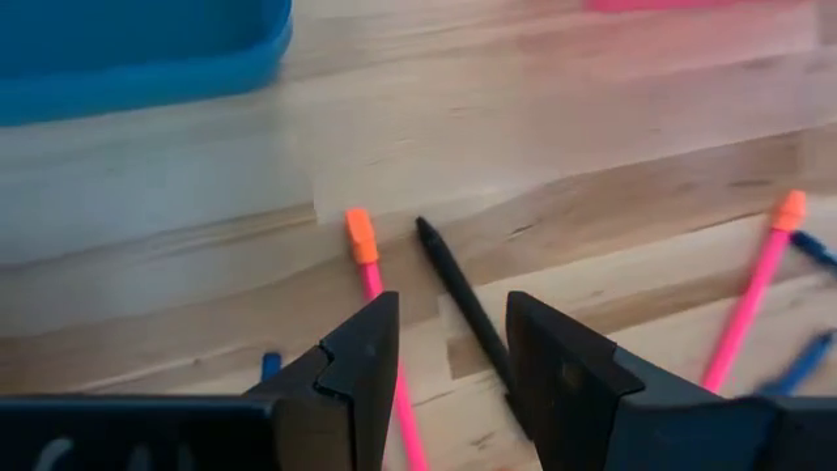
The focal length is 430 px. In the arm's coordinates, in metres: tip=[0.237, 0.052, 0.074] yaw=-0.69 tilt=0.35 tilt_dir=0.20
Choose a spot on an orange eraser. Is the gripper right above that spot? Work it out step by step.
Orange eraser: pixel (358, 221)
Going straight down, the gripper lands at: (400, 264)
Offset right in the image ≈ -0.019 m
Offset up in the image ≈ 0.020 m
Image right, in the arm's axes = (cos(yaw), sin(yaw)) = (cos(-0.69), sin(-0.69)) = (0.771, -0.637)
Image up, in the arm's axes = (-sin(yaw), cos(yaw)) = (0.637, 0.771)
Move = offset right × image right + offset up × image up = -0.019 × (0.771, -0.637) + 0.020 × (0.637, 0.771) = (-0.002, 0.028) m
Goal = tip + move = (0.237, 0.052) + (-0.002, 0.028) = (0.235, 0.080) m
Distance to move = √((-0.002)² + 0.028²) = 0.028 m
Lined up (within 0.02 m)? 0.028 ≥ 0.02, so no
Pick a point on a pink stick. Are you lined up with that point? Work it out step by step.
Pink stick: pixel (370, 274)
Going straight down, the gripper lands at: (400, 264)
Offset right in the image ≈ -0.014 m
Offset up in the image ≈ -0.004 m
Image right, in the arm's axes = (cos(yaw), sin(yaw)) = (cos(-0.69), sin(-0.69)) = (0.771, -0.637)
Image up, in the arm's axes = (-sin(yaw), cos(yaw)) = (0.637, 0.771)
Move = offset right × image right + offset up × image up = -0.014 × (0.771, -0.637) + (-0.004) × (0.637, 0.771) = (-0.013, 0.006) m
Goal = tip + move = (0.237, 0.052) + (-0.013, 0.006) = (0.224, 0.058) m
Distance to move = √((-0.013)² + 0.006²) = 0.014 m
Lined up (within 0.02 m)? 0.014 < 0.02, so yes
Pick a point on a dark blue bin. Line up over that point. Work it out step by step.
Dark blue bin: pixel (100, 56)
Going straight down, the gripper lands at: (400, 264)
Offset right in the image ≈ -0.120 m
Offset up in the image ≈ 0.087 m
Image right, in the arm's axes = (cos(yaw), sin(yaw)) = (cos(-0.69), sin(-0.69)) = (0.771, -0.637)
Image up, in the arm's axes = (-sin(yaw), cos(yaw)) = (0.637, 0.771)
Move = offset right × image right + offset up × image up = -0.120 × (0.771, -0.637) + 0.087 × (0.637, 0.771) = (-0.037, 0.144) m
Goal = tip + move = (0.237, 0.052) + (-0.037, 0.144) = (0.200, 0.196) m
Distance to move = √((-0.037)² + 0.144²) = 0.149 m
Lined up to begin with (within 0.02 m)? 0.149 ≥ 0.02, so no
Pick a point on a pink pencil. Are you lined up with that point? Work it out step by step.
Pink pencil: pixel (789, 216)
Going straight down, the gripper lands at: (400, 264)
Offset right in the image ≈ 0.229 m
Offset up in the image ≈ 0.021 m
Image right, in the arm's axes = (cos(yaw), sin(yaw)) = (cos(-0.69), sin(-0.69)) = (0.771, -0.637)
Image up, in the arm's axes = (-sin(yaw), cos(yaw)) = (0.637, 0.771)
Move = offset right × image right + offset up × image up = 0.229 × (0.771, -0.637) + 0.021 × (0.637, 0.771) = (0.190, -0.130) m
Goal = tip + move = (0.237, 0.052) + (0.190, -0.130) = (0.427, -0.078) m
Distance to move = √(0.190² + (-0.130)²) = 0.230 m
Lined up (within 0.02 m)? 0.230 ≥ 0.02, so no
